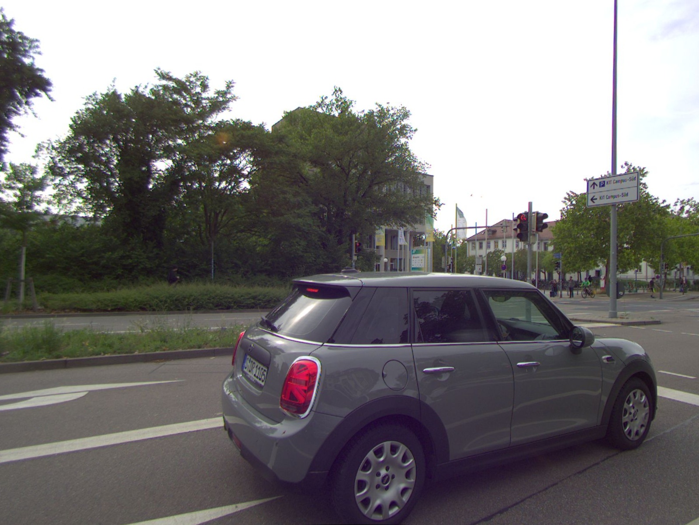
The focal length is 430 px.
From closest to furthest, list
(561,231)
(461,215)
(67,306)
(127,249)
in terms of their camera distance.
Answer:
(67,306) < (127,249) < (561,231) < (461,215)

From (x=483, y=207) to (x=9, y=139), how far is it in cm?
4685

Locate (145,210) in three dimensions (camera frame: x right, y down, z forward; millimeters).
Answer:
(-10356, -2540, 22127)

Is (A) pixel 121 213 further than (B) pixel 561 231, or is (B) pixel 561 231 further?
(B) pixel 561 231

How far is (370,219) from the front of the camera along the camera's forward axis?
126ft

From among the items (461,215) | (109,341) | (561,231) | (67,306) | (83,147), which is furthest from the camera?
(461,215)

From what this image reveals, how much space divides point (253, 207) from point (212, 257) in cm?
473

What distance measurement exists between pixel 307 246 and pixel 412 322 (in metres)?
24.9

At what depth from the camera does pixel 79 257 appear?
21.4 m

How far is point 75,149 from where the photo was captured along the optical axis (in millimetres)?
21876

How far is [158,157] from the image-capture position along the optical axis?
27.7 m

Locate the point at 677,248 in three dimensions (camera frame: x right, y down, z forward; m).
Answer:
(38.10, -1.58, 48.96)

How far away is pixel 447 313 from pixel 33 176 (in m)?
16.3

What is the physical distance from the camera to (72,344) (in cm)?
665

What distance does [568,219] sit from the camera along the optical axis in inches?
1724

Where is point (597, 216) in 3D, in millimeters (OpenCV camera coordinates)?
(25347, -4531, 43303)

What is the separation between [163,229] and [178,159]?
237 inches

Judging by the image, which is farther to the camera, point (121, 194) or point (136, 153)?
point (121, 194)

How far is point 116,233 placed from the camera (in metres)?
24.0

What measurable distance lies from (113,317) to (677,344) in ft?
49.2

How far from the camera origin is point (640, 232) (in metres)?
41.1

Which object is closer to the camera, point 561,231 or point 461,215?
point 561,231

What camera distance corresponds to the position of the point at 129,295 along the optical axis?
52.5 feet
